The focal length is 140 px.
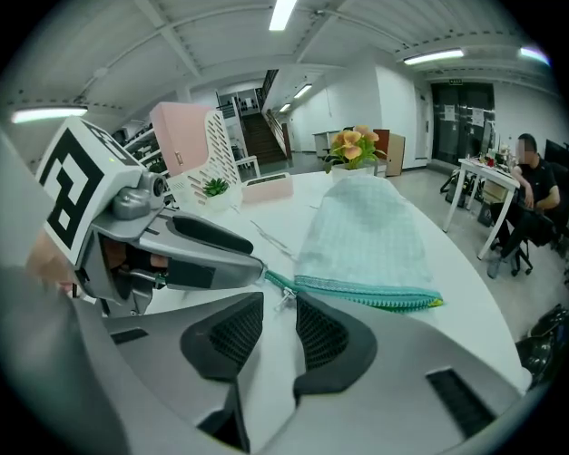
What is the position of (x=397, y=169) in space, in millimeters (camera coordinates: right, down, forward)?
(2536, -1289, 2408)

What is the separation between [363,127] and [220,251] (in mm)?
304

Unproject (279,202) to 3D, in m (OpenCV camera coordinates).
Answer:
(-0.011, -0.060, 0.325)

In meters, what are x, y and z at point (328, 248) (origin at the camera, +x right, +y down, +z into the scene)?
(0.046, 0.023, 0.141)

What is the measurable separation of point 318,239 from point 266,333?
0.352 feet

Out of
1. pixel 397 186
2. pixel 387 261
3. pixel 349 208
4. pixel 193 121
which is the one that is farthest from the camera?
pixel 397 186

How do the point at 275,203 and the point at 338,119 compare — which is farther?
the point at 338,119

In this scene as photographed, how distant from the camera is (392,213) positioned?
0.479 ft

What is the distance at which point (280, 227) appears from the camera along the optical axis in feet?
0.772

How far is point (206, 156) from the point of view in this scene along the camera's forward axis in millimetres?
354

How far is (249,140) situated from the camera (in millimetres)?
4342

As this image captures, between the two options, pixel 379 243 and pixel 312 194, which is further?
pixel 312 194

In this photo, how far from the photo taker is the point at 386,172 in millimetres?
2328

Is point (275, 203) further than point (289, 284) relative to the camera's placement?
Yes

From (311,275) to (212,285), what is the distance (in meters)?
0.085

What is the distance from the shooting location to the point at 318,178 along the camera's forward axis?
17.15 inches

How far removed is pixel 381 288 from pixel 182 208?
1.518ft

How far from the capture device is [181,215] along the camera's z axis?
0.119 metres

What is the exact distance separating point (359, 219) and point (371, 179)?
62mm

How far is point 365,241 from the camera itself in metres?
0.137

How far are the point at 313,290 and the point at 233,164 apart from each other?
53.5cm

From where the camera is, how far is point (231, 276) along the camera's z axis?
102mm

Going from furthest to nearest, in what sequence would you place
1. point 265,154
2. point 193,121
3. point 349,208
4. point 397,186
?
point 265,154, point 397,186, point 193,121, point 349,208
